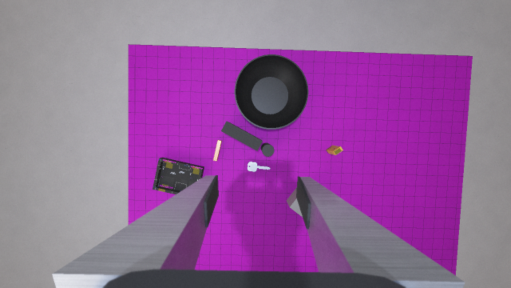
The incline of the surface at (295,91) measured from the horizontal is 46 deg.
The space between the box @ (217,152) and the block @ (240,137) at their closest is 0.9 inches.
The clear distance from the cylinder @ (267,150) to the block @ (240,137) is 0.3 inches.
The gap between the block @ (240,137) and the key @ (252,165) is 1.3 inches.
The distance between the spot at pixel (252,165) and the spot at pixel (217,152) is 3.6 inches.
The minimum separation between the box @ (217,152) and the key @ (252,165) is 2.9 inches.
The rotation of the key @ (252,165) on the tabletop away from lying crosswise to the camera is 6 deg.
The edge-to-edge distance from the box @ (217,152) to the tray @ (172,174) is 1.1 inches.
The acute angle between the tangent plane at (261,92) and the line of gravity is 90 deg.
